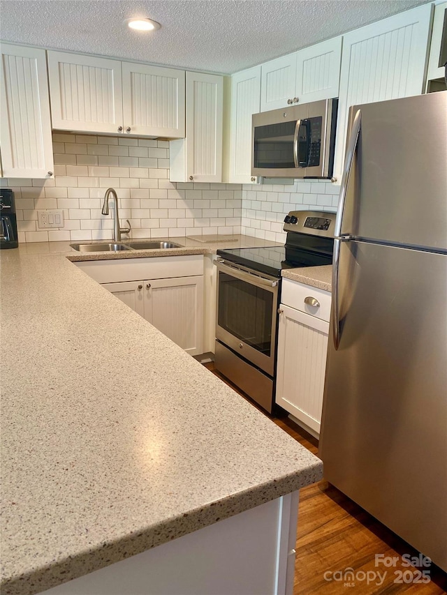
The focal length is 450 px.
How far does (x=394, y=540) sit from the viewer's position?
1.80 metres

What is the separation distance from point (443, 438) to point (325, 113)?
67.9 inches

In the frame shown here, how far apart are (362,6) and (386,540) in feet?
7.46

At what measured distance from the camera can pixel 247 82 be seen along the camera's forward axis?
10.1 ft

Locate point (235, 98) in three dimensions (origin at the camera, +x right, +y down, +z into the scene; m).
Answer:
(0.08, -1.44, 3.24)

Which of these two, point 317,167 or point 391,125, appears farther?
point 317,167

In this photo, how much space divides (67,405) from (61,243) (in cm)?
246

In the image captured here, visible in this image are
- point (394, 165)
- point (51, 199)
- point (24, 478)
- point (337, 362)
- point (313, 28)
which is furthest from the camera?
point (51, 199)

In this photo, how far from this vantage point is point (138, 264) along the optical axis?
2922mm

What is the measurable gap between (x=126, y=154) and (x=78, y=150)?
339 mm

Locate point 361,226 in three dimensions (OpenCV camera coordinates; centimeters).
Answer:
(51, -27, 167)

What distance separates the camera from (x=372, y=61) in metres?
2.13

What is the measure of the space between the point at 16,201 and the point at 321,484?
2554 mm

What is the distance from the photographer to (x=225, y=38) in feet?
8.00

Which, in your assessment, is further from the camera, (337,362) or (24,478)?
(337,362)

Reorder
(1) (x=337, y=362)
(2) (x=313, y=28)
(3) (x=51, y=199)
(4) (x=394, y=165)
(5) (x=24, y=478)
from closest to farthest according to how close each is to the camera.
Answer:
(5) (x=24, y=478)
(4) (x=394, y=165)
(1) (x=337, y=362)
(2) (x=313, y=28)
(3) (x=51, y=199)

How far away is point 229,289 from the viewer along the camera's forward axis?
2.96 meters

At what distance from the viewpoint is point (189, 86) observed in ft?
10.2

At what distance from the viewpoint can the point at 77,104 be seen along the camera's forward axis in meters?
2.78

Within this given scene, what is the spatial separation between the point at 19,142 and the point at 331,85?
1.83 metres

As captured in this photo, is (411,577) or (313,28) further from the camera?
(313,28)

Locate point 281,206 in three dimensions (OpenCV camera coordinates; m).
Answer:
(0.43, -0.67, 3.30)

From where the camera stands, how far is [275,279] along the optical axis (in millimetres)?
2434
